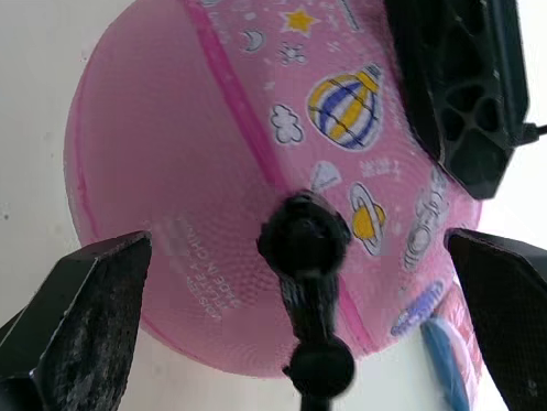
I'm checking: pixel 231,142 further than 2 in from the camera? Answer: Yes
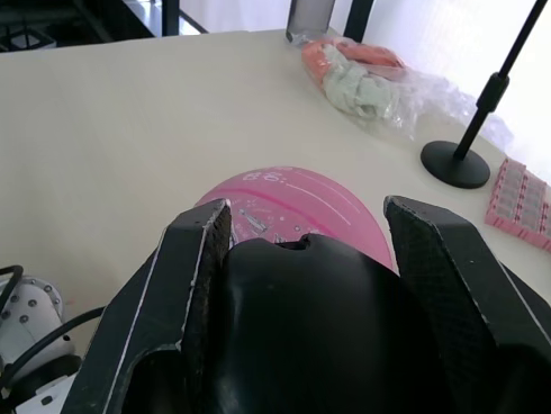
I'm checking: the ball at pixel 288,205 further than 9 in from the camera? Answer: Yes
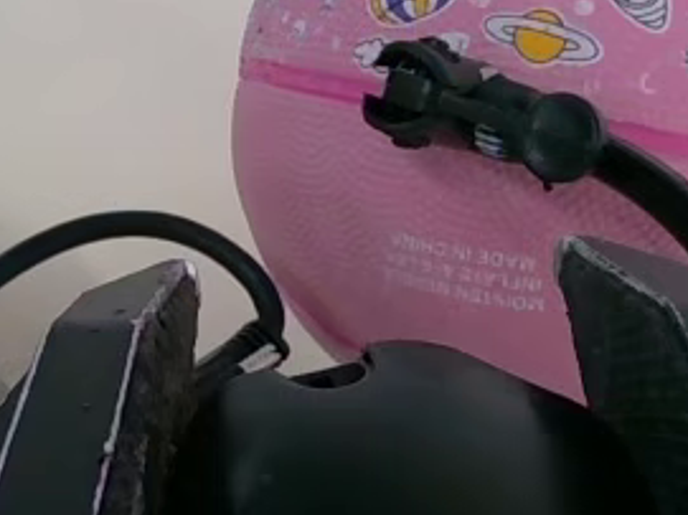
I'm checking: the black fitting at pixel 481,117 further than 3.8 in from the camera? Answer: Yes
